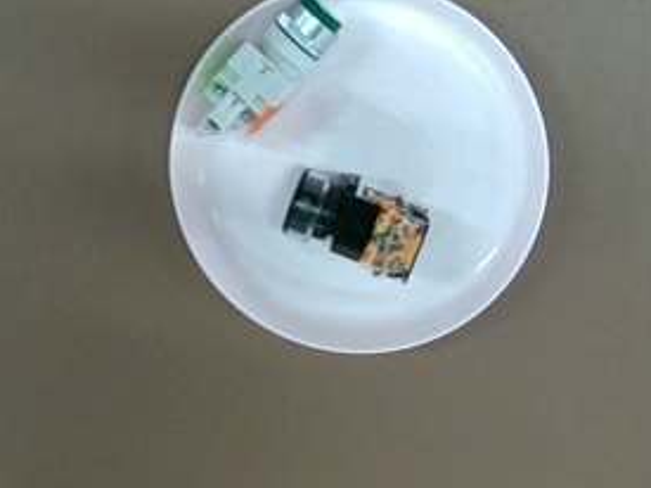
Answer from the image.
**Question:** Find the depth of pixel (x=477, y=29). No need to be exact.
**Answer:** Maybe 42 cm.

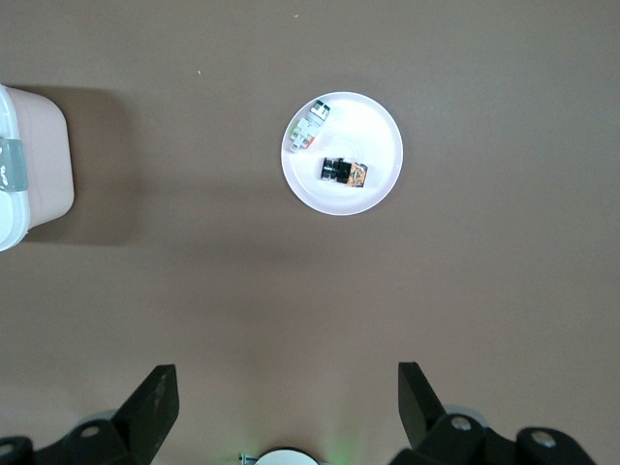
**Question:** Find the depth of pixel (x=158, y=305). No need to be exact.
**Answer:** Maybe 67 cm.

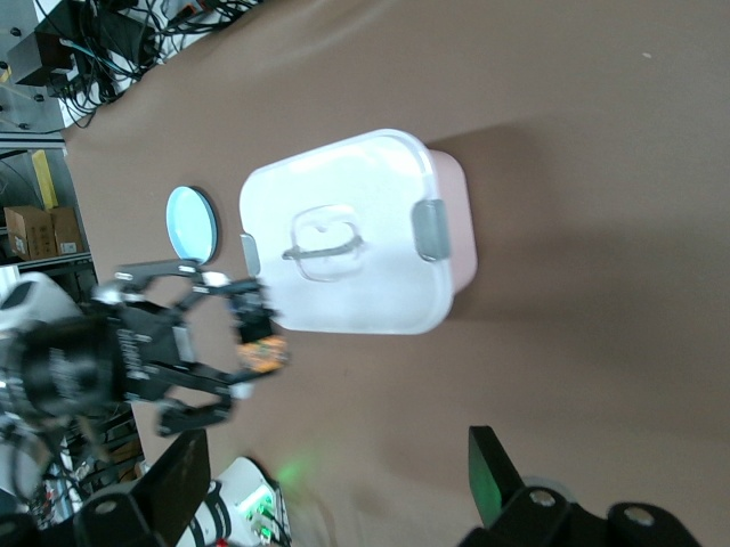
**Question:** Find the depth of pixel (x=343, y=204). No need to be exact.
**Answer:** Maybe 54 cm.

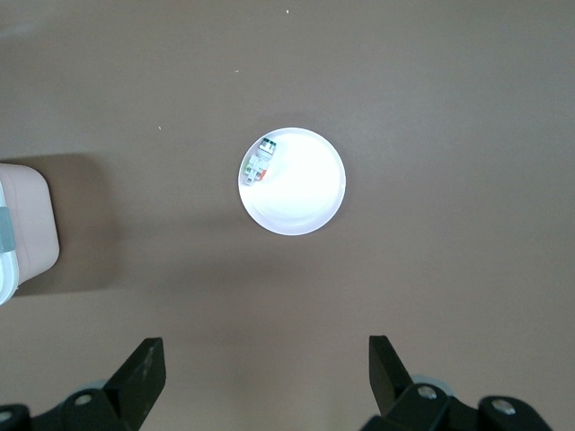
**Question:** Find the depth of pixel (x=50, y=135). No need to be exact.
**Answer:** Maybe 62 cm.

